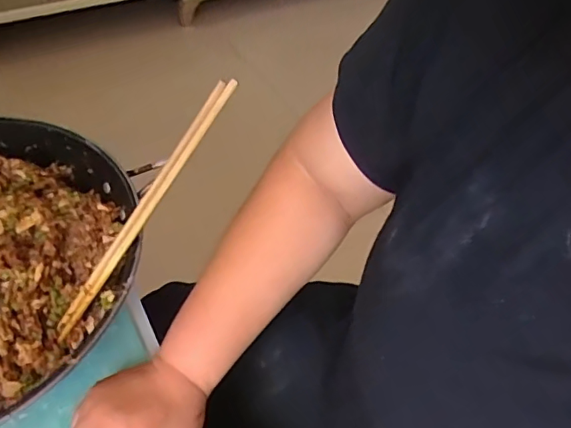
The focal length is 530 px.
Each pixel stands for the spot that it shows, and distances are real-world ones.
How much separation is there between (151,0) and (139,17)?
0.082 meters

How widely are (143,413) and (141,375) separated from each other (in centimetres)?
3.8

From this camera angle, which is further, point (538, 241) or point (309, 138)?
point (309, 138)

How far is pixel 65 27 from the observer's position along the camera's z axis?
6.213ft

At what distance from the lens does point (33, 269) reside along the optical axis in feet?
1.427

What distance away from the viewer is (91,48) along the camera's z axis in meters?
2.083

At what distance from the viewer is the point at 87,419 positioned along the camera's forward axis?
367 mm

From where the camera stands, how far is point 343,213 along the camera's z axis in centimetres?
43.8

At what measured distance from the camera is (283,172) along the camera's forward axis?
41.3cm

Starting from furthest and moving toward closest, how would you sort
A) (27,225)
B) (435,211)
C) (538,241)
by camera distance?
(27,225)
(435,211)
(538,241)

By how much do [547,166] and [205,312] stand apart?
268 millimetres

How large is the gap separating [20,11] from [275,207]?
6.152ft

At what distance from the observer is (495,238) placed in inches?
8.74

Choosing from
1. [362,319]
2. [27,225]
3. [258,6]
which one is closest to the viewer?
[362,319]

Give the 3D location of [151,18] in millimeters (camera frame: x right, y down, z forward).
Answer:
(-509, -745, 2009)

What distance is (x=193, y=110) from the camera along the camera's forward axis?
2.618 m

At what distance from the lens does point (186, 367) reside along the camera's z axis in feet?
1.292

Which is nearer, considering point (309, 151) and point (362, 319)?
point (362, 319)

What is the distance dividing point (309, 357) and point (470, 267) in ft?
0.915

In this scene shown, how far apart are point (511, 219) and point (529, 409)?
0.243 ft

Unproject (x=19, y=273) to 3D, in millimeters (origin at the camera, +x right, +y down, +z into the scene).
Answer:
(-218, 49, 432)

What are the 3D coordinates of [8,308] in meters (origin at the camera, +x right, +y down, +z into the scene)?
(-0.220, 0.075, 0.419)

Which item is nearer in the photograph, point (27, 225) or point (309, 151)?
point (309, 151)
